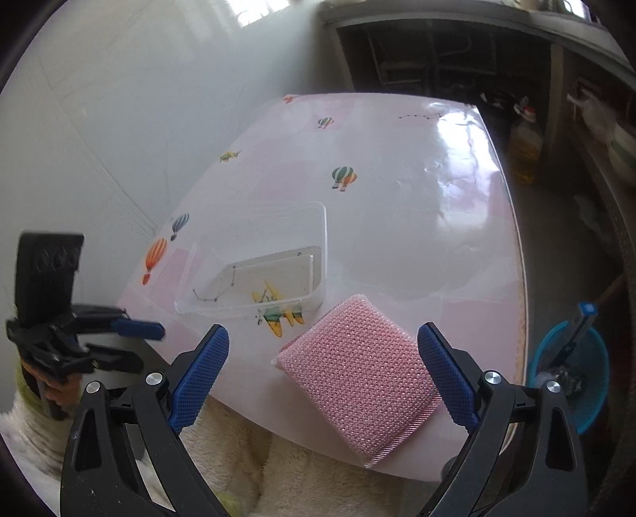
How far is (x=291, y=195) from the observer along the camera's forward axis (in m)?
0.34

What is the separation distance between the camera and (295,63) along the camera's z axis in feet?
2.19

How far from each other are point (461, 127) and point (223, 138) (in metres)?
0.54

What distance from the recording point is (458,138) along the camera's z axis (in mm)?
310

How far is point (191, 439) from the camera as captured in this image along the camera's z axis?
19.6cm

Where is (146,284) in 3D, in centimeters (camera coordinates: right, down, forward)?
(-31.9, 4.1, 35.0)

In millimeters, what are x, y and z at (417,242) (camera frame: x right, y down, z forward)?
(95, -19, 235)

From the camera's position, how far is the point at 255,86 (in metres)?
0.56

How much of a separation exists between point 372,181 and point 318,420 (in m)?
0.28

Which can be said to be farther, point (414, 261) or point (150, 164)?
point (150, 164)

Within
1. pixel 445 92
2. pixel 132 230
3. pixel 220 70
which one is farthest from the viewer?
pixel 445 92

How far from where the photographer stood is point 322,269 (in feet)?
0.83

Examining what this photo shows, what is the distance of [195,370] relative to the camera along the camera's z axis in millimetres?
78

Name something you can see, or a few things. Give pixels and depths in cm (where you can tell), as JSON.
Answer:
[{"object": "pink scrub sponge", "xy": [358, 370], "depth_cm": 15.9}, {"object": "white wall", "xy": [99, 119]}, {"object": "blue trash bin", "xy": [572, 374]}, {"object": "oil bottle", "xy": [525, 147]}]

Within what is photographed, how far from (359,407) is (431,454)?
7.4 cm

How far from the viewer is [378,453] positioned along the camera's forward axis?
12.9cm

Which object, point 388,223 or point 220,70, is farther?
point 220,70

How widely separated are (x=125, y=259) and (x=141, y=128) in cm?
26.8
